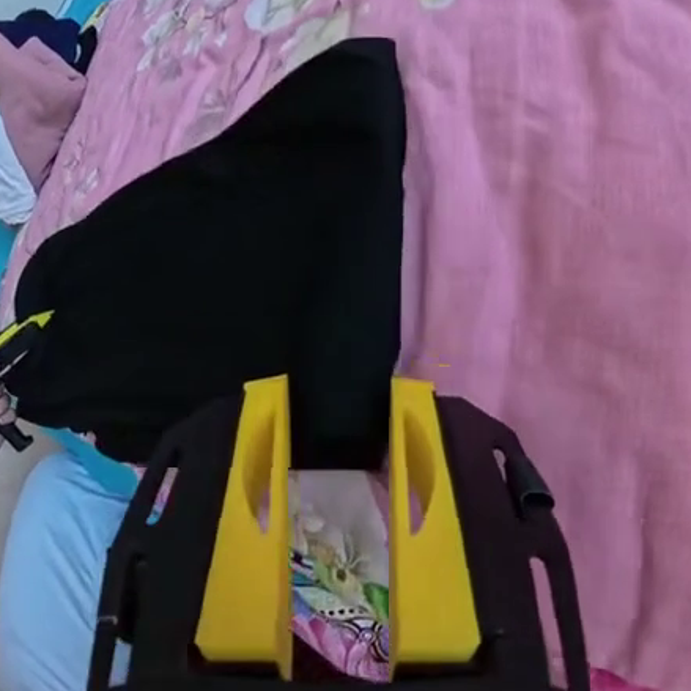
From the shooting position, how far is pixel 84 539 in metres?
0.549

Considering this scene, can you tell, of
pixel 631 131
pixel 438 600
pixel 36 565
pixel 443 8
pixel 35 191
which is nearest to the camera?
pixel 438 600

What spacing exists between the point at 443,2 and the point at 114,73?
712 mm

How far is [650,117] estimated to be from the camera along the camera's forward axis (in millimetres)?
147

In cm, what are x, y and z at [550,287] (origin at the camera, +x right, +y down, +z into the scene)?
(8.4, -2.5, 17.2)

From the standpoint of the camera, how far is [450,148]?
208 mm

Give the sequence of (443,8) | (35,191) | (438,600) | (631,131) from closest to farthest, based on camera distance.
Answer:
(438,600) < (631,131) < (443,8) < (35,191)

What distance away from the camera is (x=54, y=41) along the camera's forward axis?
74.3cm

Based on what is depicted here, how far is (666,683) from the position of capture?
0.393 ft

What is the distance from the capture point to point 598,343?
156mm

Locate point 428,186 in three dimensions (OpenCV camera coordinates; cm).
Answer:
(4.1, -8.0, 21.2)

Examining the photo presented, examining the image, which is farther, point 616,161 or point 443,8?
point 443,8

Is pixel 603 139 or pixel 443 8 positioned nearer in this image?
pixel 603 139

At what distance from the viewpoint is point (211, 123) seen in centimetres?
38.5

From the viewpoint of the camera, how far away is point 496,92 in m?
0.196

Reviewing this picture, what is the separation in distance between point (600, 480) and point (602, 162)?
13.0 cm

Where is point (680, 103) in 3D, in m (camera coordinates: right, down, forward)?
(0.139, -0.104, 0.138)

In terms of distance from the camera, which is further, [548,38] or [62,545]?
[62,545]

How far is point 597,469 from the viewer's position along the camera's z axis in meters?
0.150

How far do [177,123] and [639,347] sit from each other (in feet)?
1.629

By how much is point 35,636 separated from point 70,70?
3.538ft

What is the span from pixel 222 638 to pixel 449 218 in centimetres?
19.3

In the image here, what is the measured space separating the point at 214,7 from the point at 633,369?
62.5 cm
